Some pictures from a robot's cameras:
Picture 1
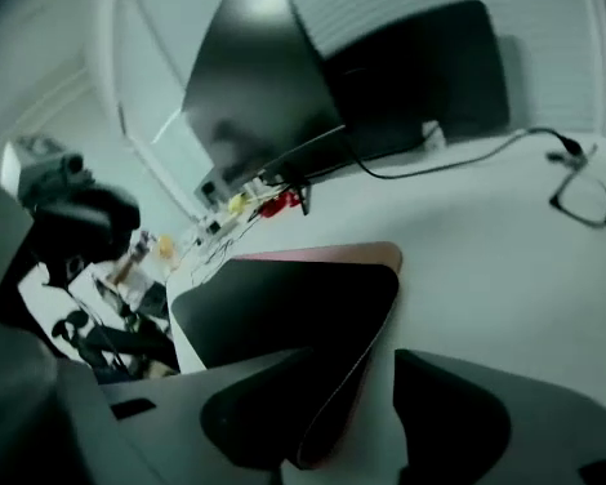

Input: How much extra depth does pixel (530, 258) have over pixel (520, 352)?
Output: Pixel (530, 258) is farther by 29 mm.
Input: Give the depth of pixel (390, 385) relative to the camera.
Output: Roughly 104 mm from the viewpoint.
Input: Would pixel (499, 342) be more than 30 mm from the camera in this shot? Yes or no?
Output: yes
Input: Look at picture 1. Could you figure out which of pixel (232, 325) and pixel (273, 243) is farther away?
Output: It would be pixel (273, 243).
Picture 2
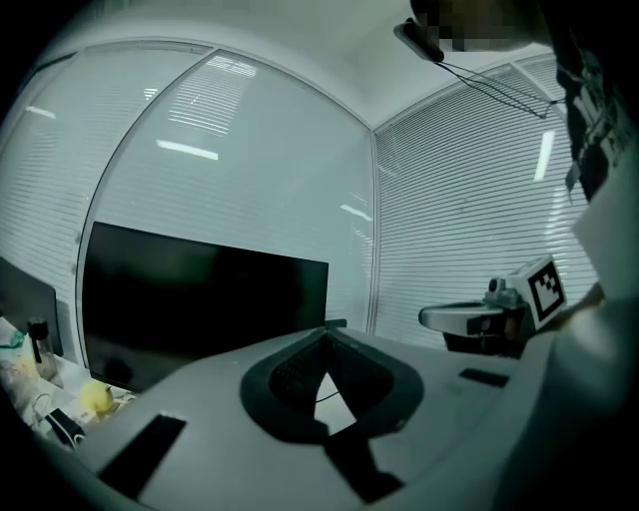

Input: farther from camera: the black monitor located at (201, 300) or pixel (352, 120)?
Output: Pixel (352, 120) is more distant.
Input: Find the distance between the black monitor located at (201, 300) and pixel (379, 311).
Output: That's roughly 805 mm.
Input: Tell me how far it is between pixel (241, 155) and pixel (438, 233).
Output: I'd say 878 mm.
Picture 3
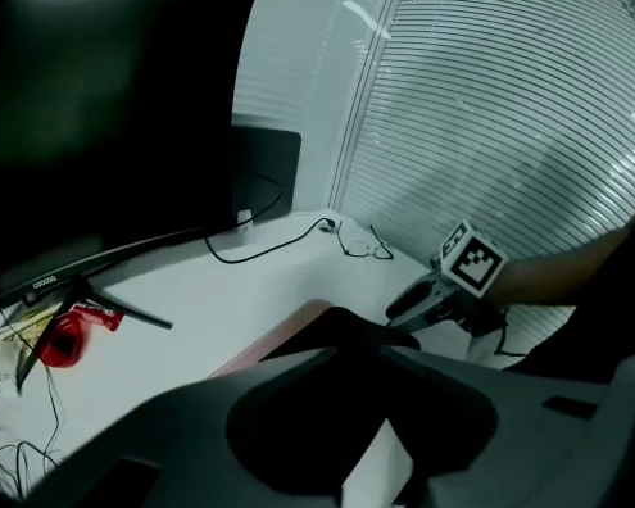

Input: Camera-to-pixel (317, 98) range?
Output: Roughly 478 mm from the viewpoint.
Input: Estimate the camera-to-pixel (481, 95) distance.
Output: Roughly 300 mm.
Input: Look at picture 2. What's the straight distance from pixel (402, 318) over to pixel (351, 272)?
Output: It's about 347 mm.
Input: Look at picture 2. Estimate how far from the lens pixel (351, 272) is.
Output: Depth: 722 mm.
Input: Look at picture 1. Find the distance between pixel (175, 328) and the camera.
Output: The camera is 414 mm from pixel (175, 328).
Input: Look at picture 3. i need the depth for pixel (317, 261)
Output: Around 468 mm.
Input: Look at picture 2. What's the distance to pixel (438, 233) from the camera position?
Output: It's roughly 583 mm from the lens.
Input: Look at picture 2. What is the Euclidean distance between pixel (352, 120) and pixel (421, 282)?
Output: Roughly 1161 mm in a straight line.
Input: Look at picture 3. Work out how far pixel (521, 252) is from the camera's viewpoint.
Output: It's 338 mm away.
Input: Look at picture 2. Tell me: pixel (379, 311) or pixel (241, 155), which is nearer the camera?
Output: Closer: pixel (241, 155)
